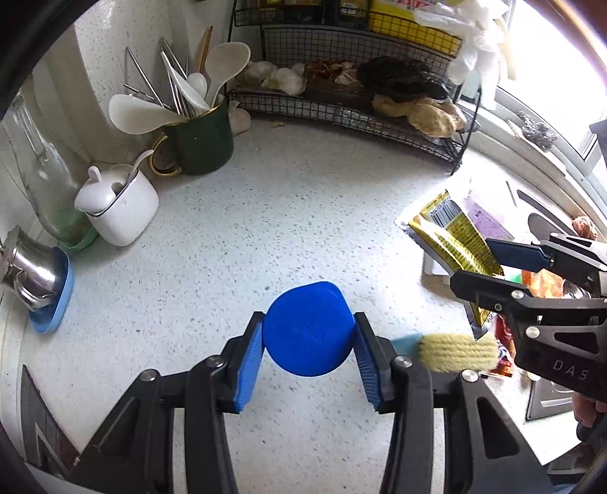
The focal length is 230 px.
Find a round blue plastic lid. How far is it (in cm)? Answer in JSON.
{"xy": [308, 325], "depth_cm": 10.3}
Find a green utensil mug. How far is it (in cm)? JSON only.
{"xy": [201, 143], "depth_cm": 22.4}
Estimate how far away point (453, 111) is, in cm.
22.0
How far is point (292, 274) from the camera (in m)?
0.203
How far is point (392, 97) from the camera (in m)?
0.241
